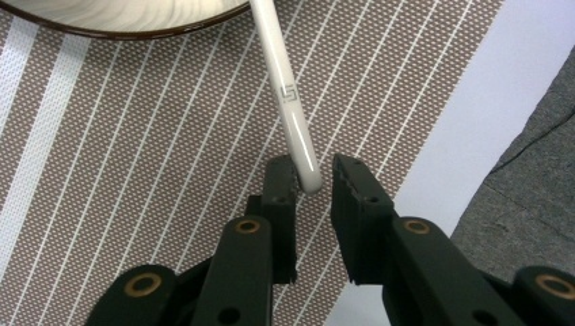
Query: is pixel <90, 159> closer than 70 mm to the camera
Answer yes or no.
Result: No.
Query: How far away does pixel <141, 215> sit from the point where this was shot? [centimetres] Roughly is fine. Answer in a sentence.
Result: The camera sees pixel <141, 215> at a depth of 14 cm.
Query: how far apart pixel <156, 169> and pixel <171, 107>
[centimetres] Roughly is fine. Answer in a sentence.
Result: Measured point to point, pixel <156, 169> and pixel <171, 107> are 3 cm apart.
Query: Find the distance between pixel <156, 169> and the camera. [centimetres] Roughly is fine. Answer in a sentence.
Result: Looking through the camera, pixel <156, 169> is about 14 cm away.
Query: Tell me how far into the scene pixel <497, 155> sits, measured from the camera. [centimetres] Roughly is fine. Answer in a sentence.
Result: In camera coordinates, pixel <497, 155> has a depth of 13 cm.
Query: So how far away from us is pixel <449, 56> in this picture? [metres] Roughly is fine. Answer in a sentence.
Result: Pixel <449, 56> lies at roughly 0.13 m from the camera.
